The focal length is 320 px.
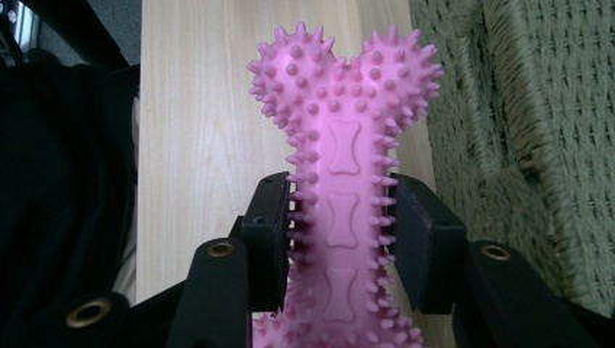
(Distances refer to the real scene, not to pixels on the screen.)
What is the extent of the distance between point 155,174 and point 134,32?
109.0 cm

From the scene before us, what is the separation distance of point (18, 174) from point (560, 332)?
0.382 m

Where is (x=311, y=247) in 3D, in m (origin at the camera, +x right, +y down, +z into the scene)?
(0.001, 0.017, 0.074)

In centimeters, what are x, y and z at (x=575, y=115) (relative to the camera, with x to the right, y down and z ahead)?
(19.6, -4.3, 22.9)

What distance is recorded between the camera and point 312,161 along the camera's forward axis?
0.074 metres

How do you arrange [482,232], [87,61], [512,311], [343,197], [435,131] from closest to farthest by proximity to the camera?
[512,311]
[343,197]
[482,232]
[435,131]
[87,61]

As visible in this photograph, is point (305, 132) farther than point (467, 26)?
No

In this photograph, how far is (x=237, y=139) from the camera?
10.12 inches

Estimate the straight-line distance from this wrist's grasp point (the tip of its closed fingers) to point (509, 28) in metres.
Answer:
0.101

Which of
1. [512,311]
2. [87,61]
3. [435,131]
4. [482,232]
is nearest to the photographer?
[512,311]

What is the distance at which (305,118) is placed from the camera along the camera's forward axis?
0.245 ft

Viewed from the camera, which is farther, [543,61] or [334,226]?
[543,61]

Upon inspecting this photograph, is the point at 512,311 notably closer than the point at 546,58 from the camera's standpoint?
Yes

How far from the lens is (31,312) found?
0.901 ft

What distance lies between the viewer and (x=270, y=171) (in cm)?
24.9

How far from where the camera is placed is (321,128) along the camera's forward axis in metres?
0.074

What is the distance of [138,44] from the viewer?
108.8cm

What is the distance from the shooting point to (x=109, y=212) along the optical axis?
0.320 m

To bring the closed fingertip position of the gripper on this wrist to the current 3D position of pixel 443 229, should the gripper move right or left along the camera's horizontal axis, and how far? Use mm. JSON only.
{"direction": "right", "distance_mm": 19}

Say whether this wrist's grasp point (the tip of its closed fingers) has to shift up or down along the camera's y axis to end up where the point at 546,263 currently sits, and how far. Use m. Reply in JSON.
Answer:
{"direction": "down", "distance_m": 0.027}

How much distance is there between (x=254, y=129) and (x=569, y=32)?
0.255 metres

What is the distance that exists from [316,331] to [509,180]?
11.3 cm

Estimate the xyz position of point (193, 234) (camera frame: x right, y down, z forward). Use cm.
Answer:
(-8.8, 4.7, 24.5)

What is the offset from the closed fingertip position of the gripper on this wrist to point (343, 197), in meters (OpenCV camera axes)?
(-0.001, -0.001, -0.040)

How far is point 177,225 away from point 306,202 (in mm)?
204

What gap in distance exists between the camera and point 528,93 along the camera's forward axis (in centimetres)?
11.9

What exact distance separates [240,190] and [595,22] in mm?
303
